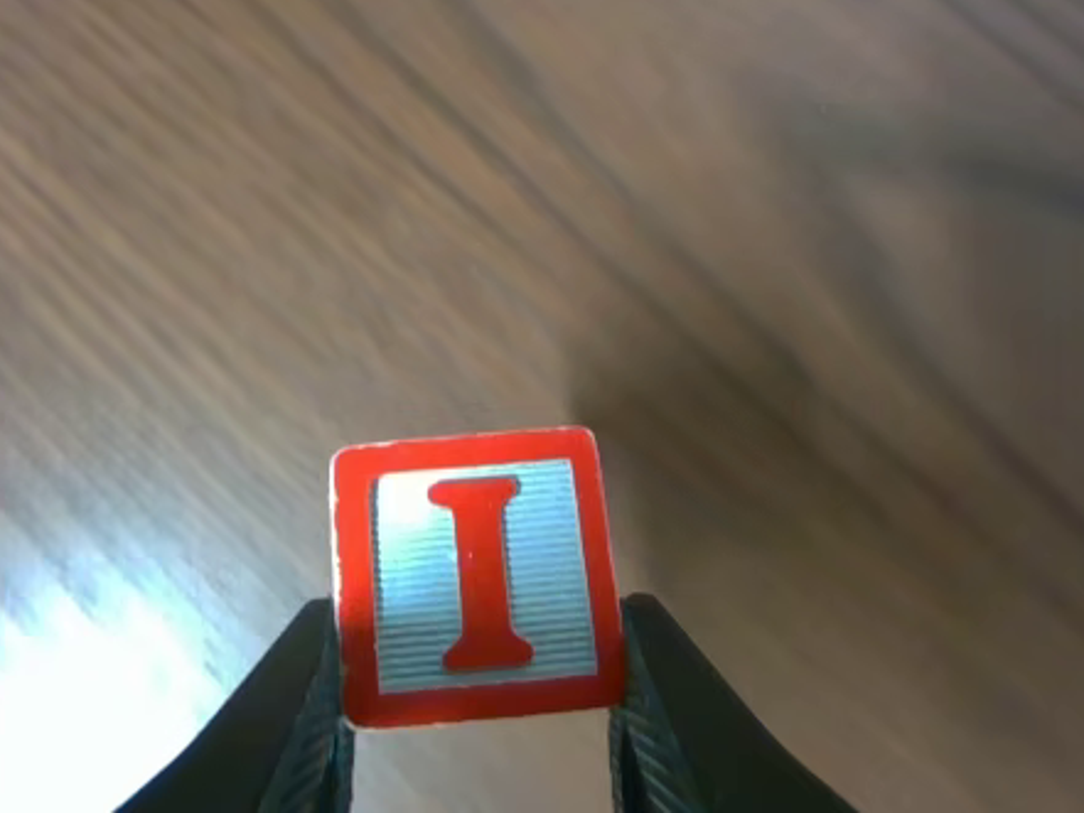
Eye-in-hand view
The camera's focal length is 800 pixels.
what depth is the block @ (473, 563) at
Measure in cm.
The block @ (473, 563) appears at a camera distance of 8.7 cm.
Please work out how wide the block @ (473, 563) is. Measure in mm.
The real width of the block @ (473, 563) is roughly 30 mm.
